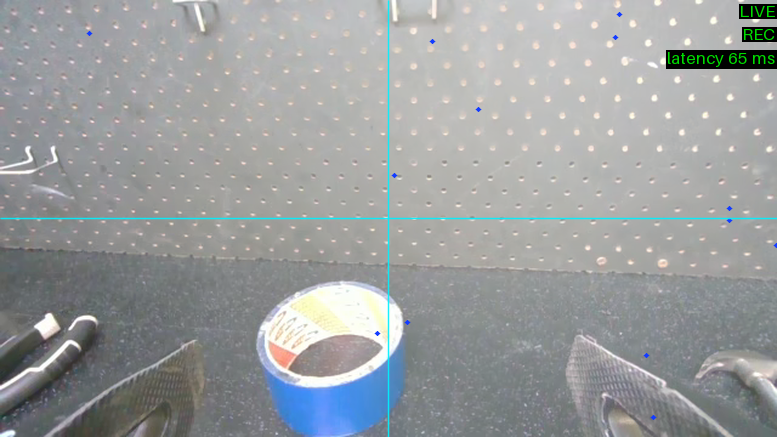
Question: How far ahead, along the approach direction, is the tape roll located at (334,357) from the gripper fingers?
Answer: 14 centimetres

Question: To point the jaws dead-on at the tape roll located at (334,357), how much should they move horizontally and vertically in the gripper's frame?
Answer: 4 centimetres to the left, then 15 centimetres down

